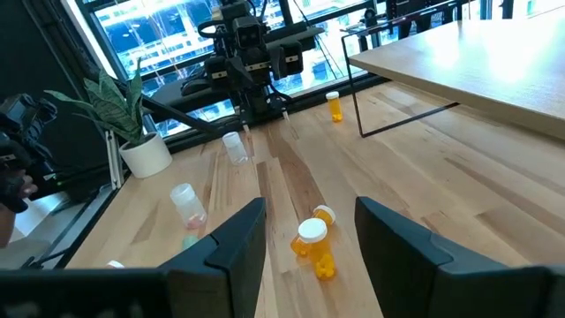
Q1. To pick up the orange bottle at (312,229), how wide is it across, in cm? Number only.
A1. 2.2

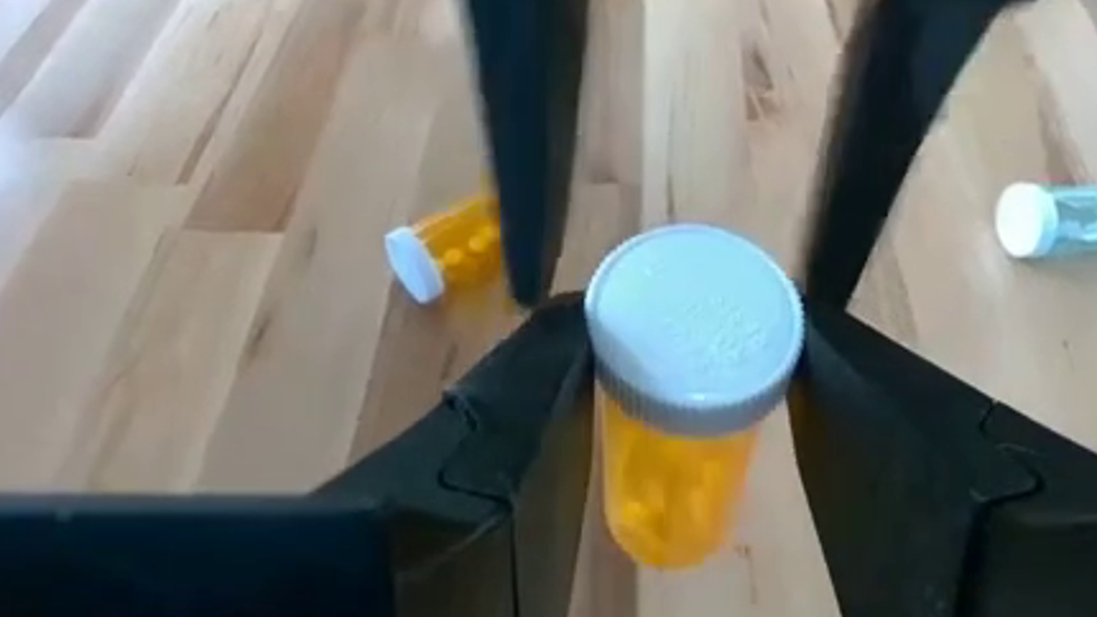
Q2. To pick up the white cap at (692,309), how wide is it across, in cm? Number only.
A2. 2.4

